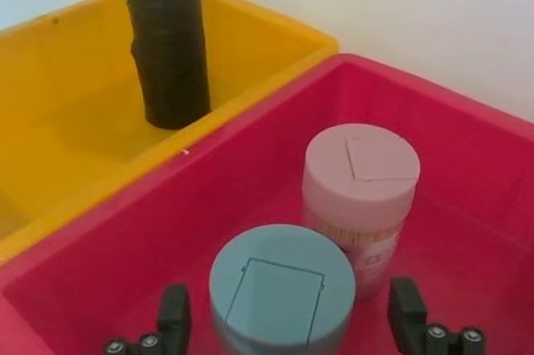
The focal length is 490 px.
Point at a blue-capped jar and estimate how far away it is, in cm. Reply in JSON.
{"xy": [281, 284], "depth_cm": 16.6}
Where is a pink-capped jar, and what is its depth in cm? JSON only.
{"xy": [360, 174], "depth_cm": 20.6}
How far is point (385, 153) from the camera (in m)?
0.21
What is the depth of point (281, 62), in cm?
34.3
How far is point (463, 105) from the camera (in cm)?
26.7
